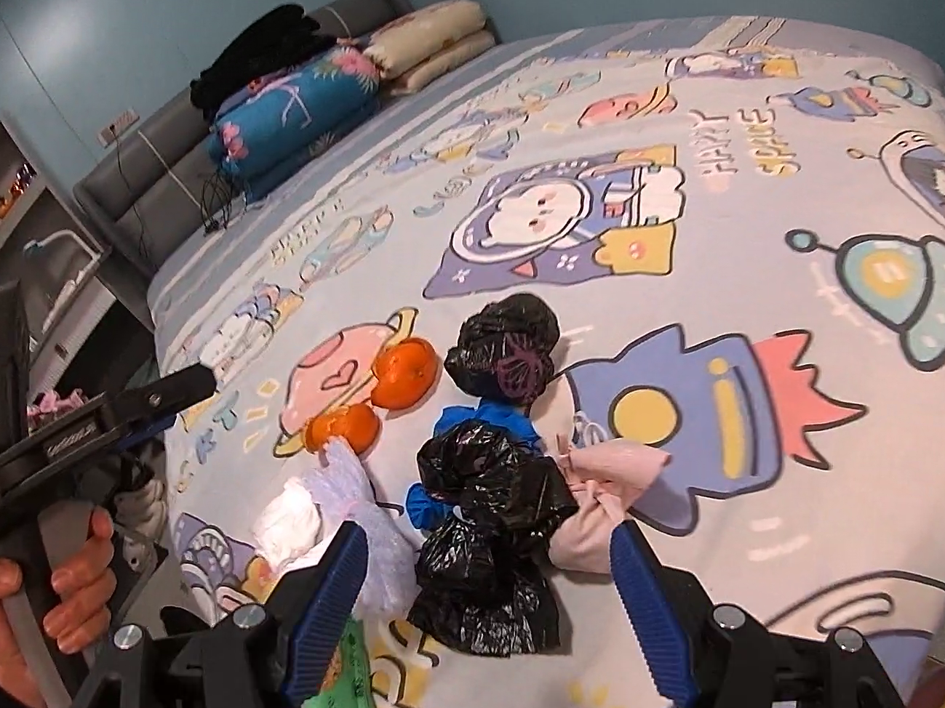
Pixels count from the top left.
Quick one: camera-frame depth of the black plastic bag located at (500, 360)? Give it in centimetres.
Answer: It's roughly 27.3 cm from the lens.
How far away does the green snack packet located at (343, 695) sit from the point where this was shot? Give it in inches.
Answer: Around 7.9 in.
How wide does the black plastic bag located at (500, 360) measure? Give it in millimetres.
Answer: I'd put it at 69 mm.
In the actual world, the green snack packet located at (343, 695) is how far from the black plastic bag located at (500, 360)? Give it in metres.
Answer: About 0.219 m, straight-line.
